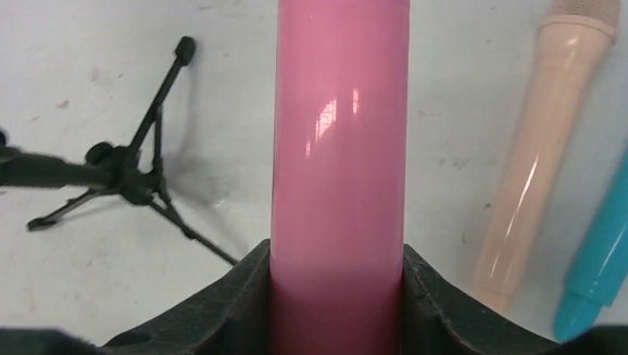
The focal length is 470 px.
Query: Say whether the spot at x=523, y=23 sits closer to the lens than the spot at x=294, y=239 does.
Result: nope
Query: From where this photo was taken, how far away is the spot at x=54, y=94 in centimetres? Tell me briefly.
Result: The spot at x=54, y=94 sits about 40.5 centimeters away.
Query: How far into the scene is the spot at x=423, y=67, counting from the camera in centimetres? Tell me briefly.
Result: Somewhere near 35.1 centimeters.
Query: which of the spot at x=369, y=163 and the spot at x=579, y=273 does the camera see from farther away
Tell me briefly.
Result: The spot at x=579, y=273.
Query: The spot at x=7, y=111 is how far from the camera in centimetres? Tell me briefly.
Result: Somewhere near 41.2 centimeters.
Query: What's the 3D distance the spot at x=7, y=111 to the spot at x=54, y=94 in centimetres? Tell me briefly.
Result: I get 4.6 centimeters.
